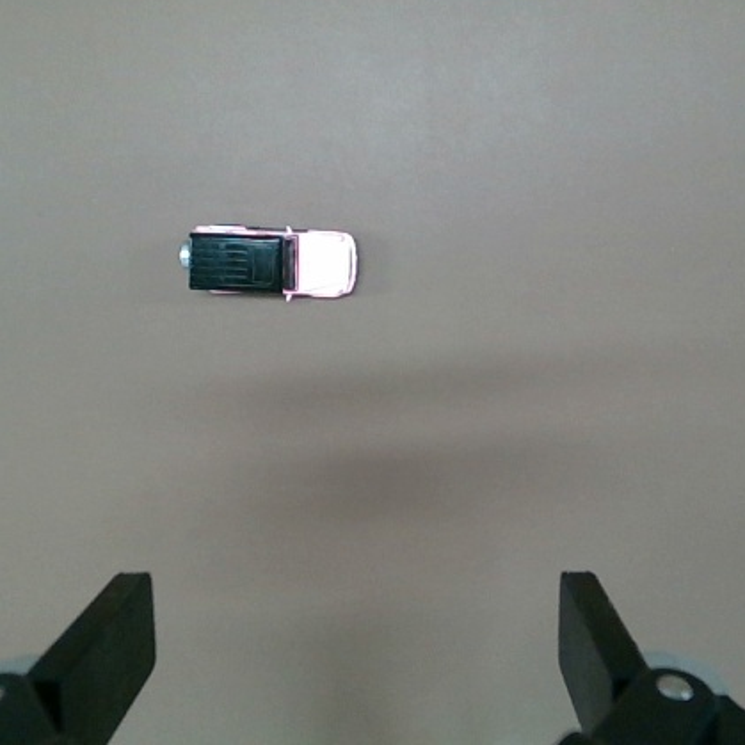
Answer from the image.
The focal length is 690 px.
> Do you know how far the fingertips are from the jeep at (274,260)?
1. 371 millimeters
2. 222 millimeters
1.
